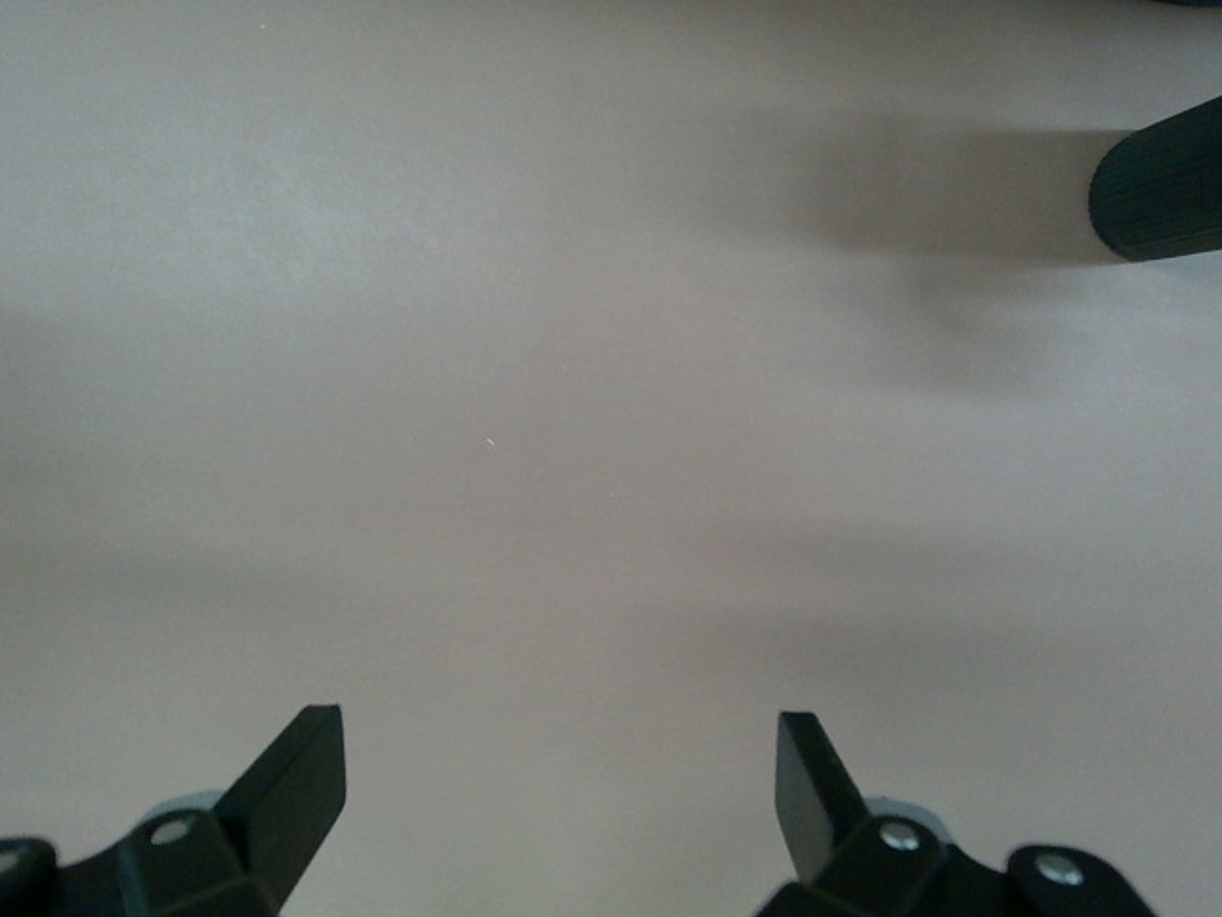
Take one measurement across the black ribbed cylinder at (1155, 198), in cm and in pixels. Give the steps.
Actual size ≈ 8.7 cm
Edge pixels: (1155, 125), (1155, 258)
Size in pixels = 258 − 125 = 133 px
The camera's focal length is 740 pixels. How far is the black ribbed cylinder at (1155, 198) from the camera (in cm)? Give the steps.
Distance from the camera = focal length × actual size ÷ size in pixels = 740 × 8.7 ÷ 133 = 48.4 cm
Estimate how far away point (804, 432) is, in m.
0.566
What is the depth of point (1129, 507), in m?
0.578
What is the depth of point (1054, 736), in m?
0.610
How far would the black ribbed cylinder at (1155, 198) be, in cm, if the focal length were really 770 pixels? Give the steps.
Distance from the camera = focal length × actual size ÷ size in pixels = 770 × 8.7 ÷ 133 = 50.4 cm
